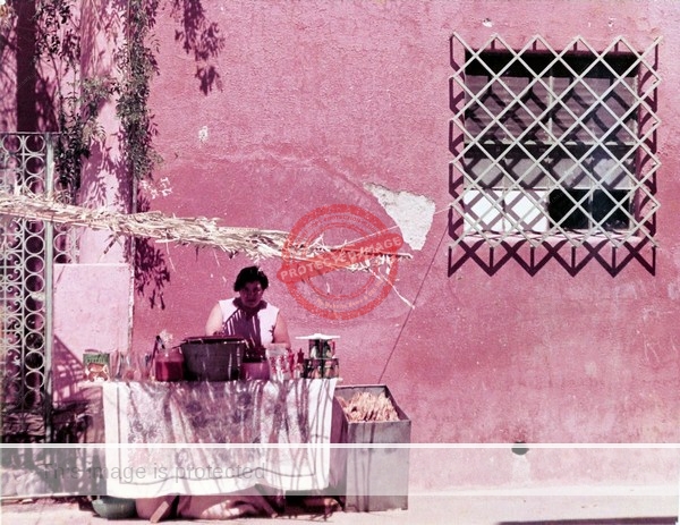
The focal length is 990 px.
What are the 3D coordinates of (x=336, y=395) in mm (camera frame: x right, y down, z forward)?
(-25, 845, 6328)

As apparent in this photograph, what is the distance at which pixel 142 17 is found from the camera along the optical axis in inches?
258

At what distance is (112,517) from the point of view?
577cm

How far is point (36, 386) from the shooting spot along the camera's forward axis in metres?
6.64

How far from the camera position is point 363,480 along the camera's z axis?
590 centimetres

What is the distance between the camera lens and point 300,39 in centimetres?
662

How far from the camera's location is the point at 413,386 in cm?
673

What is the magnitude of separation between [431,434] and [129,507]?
2.11 metres

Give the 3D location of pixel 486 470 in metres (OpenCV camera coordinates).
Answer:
(1.00, 1.42, 6.80)

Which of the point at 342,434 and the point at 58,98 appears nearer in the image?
the point at 342,434

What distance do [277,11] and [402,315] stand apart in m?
2.20

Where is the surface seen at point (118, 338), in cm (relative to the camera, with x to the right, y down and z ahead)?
(-145, 50, 650)

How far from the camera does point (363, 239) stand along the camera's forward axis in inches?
264

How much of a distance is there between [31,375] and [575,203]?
12.7 feet

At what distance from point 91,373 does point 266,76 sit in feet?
7.54

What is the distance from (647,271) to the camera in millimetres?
6824

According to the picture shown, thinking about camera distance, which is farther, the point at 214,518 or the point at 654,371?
the point at 654,371

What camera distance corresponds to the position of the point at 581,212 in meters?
6.92

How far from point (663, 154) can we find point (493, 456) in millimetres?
2370

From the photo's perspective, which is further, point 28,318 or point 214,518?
point 28,318

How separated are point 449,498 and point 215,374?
1.99m
